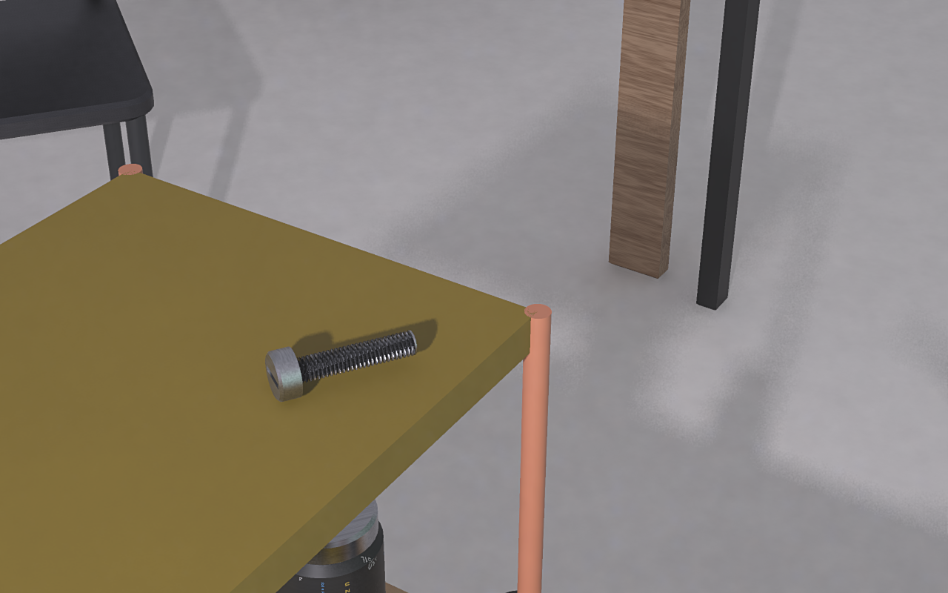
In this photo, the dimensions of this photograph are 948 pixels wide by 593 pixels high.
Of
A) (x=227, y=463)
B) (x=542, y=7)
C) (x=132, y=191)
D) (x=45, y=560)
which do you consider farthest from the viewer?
(x=542, y=7)

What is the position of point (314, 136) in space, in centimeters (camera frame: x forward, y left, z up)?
(299.8, 30.7, 30.8)

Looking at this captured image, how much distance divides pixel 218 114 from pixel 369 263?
2493 millimetres

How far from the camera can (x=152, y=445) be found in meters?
0.547

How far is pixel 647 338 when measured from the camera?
242.7 cm

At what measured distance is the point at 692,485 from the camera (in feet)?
6.987

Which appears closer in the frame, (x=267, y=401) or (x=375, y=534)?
(x=267, y=401)

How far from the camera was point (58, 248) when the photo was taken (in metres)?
0.657

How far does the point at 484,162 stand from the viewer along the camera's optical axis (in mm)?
2909

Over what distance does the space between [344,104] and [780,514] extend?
140.1 centimetres

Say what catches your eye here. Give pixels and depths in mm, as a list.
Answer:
- bolt (332,362): 569 mm

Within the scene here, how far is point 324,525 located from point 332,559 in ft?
0.957

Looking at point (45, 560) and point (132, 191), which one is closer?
point (45, 560)

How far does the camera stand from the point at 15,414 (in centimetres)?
56.1

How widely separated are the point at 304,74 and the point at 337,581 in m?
2.508

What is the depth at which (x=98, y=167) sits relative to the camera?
288.8cm

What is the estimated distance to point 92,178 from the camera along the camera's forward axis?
285.4 cm

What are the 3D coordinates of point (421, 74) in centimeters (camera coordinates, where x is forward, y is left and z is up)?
(323.2, 10.8, 45.9)
